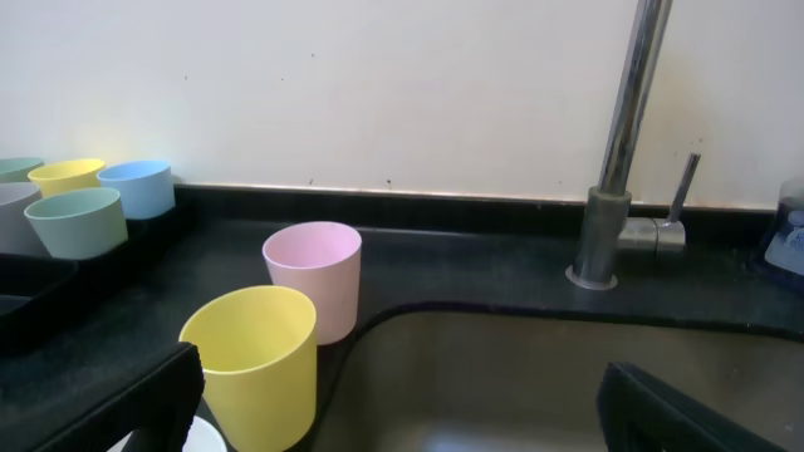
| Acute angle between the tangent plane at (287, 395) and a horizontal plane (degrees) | 85 |
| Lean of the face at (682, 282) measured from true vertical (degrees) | 90 |
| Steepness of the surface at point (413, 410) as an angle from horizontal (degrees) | 63 |
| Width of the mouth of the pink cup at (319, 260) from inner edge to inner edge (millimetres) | 65 |
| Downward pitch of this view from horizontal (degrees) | 28 |
